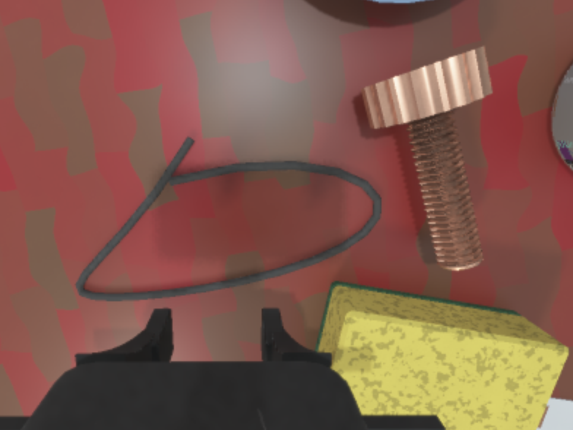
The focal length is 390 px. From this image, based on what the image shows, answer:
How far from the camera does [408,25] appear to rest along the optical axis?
191mm

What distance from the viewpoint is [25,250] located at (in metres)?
0.197

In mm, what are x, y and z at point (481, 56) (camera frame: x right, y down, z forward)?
(73, -60, 158)

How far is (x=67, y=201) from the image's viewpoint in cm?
19.3

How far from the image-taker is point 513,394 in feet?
0.641

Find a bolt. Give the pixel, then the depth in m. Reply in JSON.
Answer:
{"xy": [437, 145], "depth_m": 0.172}

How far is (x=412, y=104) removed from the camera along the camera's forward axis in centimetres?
15.6

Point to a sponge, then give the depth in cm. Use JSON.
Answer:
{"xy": [445, 366], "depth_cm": 18.9}

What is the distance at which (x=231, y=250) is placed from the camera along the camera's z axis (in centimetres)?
20.7

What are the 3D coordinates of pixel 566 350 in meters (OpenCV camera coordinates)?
(0.127, 0.062, 0.193)

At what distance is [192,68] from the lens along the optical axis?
185 mm

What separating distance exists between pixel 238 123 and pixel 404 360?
138 millimetres

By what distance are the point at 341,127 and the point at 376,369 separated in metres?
0.118

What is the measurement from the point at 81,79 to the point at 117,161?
4.3 cm

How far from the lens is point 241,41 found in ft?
0.606
